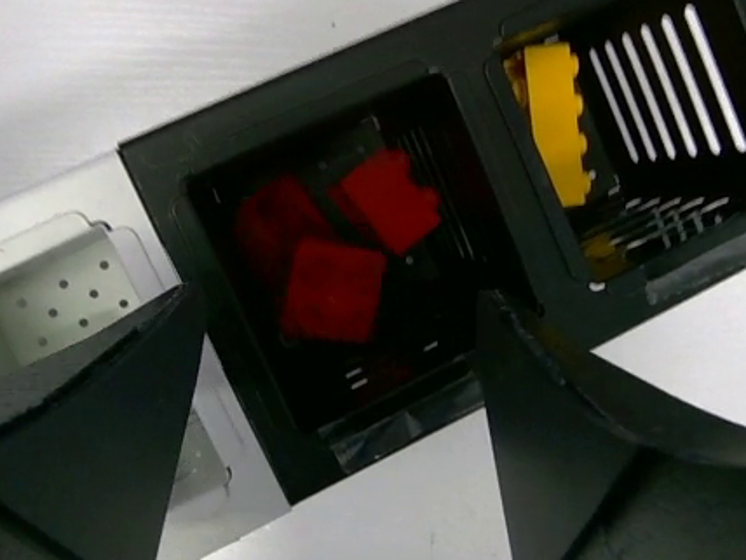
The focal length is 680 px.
Q1. How far ahead of your fingertips is the black box at pixel column 300, row 100, counting only the way the gripper faces?
A1. about 5.7 cm

Q2. how far ahead of the gripper tips is the white container at pixel column 51, row 300 along its axis
A2. about 6.3 cm

Q3. The white container at pixel column 51, row 300 sits on which side of the fingers, left or right?
A3. left

